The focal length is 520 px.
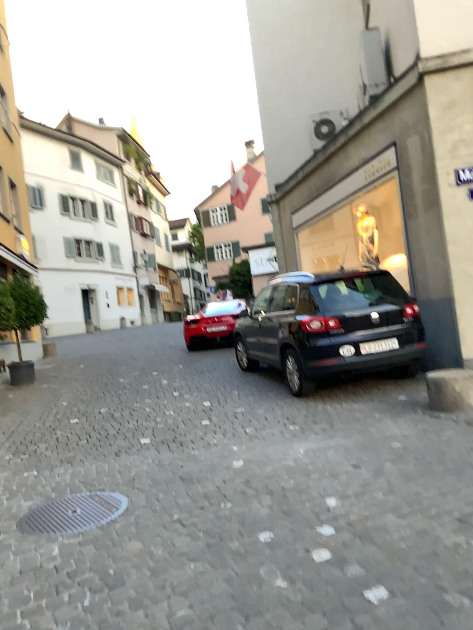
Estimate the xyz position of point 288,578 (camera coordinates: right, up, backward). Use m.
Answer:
(0.25, -1.31, -2.50)

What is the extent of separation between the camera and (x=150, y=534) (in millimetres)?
3094

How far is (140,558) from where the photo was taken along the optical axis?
2.81 meters

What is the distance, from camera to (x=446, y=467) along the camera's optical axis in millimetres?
3969

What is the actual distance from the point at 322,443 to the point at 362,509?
5.06ft

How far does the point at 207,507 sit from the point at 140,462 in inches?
50.1

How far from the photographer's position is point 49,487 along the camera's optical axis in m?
4.11

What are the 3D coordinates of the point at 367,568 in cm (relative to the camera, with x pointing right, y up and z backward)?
(65, -128, -254)

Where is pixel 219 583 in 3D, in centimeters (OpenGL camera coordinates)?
(-8, -133, -250)

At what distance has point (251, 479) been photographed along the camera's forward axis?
3.90m

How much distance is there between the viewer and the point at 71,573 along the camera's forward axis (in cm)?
270

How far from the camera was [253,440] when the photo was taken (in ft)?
16.4

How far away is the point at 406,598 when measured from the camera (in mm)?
2285

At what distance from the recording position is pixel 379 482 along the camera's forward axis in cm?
372
